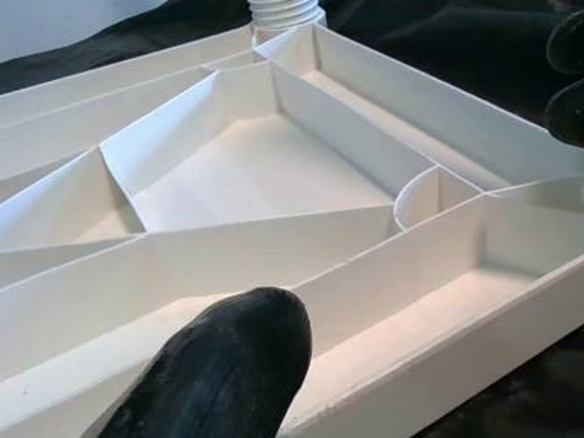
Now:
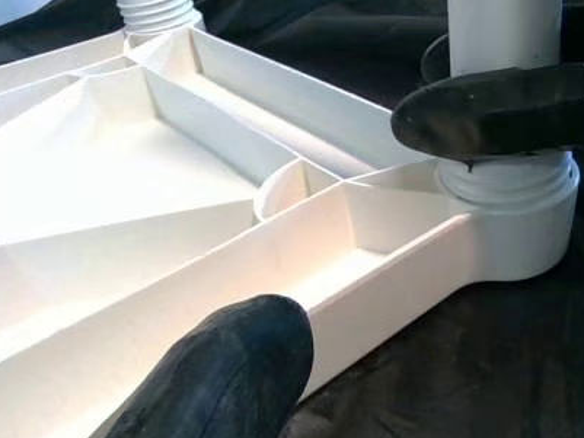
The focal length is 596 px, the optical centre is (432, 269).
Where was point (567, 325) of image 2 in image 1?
out of view
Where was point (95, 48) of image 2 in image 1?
[223, 42]
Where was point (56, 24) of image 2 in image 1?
[181, 16]
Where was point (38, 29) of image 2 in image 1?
[165, 21]
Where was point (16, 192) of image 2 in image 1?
[152, 181]
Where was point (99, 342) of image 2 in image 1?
hidden
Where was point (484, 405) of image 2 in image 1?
out of view
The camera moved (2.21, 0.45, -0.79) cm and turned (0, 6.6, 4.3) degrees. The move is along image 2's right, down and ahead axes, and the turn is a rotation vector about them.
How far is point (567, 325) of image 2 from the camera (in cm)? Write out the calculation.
Same point in image 1: out of view, so can't triangulate
Depth by eye ≈ 18.2 cm
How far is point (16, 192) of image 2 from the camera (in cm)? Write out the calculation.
Same point in image 1: (152, 181)
Lens distortion: small
Corrected for the turn = (152, 181) rotated by (0, -6.6, -4.3) degrees = (57, 201)
Parallax in x = 57 − 16 = 41 px
Pixels from centre = 57 − 432 = -375 px
Depth = (focal length × move right − pixels from centre × move ahead) / parallax = (596 × 2.21 − (-375) × (-0.79)) / 41 = (1317.16 − 296.25) / 41 = 1020.91 / 41 = 24.9 cm
